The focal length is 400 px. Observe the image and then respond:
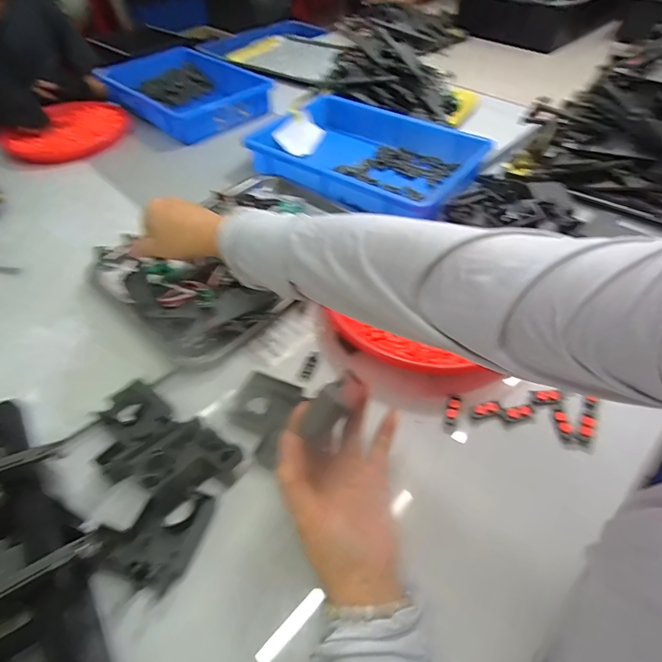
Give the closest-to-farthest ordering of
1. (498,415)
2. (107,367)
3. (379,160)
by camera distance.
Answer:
1. (498,415)
2. (107,367)
3. (379,160)

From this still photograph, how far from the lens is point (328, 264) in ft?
1.03

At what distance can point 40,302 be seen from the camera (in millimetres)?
519

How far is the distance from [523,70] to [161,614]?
141.4cm

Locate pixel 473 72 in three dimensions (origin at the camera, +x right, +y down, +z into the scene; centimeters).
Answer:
(41.4, -75.1, 115.3)

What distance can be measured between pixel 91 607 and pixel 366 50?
0.93 metres

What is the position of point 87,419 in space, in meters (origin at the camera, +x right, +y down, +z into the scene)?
(-0.242, 0.087, 0.393)

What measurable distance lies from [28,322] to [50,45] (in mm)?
938

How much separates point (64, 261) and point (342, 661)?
0.60m

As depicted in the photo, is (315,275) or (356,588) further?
(315,275)

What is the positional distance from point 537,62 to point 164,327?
1273 millimetres

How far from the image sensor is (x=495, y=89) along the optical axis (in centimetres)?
116.1

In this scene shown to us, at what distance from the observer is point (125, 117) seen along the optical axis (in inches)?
34.00

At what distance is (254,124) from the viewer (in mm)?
880

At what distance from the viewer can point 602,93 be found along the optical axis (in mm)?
592

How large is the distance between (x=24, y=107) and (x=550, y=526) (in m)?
1.07

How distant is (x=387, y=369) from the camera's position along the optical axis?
0.43 m

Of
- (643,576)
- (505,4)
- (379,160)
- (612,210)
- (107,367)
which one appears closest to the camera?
(643,576)

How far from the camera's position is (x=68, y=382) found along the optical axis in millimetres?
452

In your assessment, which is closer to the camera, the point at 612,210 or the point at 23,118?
the point at 612,210

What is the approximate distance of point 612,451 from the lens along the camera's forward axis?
37.5cm

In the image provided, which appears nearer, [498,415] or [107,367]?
[498,415]

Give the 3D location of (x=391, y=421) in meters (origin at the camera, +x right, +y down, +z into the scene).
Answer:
(0.049, 0.073, 0.317)
